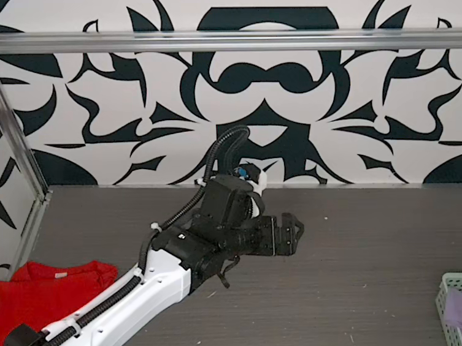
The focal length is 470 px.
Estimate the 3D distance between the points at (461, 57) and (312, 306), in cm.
62.8
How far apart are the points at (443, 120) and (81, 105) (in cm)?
87.4
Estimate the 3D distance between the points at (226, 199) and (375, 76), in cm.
62.0
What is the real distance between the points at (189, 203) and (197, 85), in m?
0.511
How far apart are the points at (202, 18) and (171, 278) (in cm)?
62.1
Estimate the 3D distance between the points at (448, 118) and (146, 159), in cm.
75.9
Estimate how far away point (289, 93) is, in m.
1.083
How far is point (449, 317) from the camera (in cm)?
90.0
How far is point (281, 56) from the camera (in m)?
1.000
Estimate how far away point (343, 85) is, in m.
1.062
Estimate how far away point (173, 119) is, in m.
1.128
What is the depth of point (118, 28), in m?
0.950
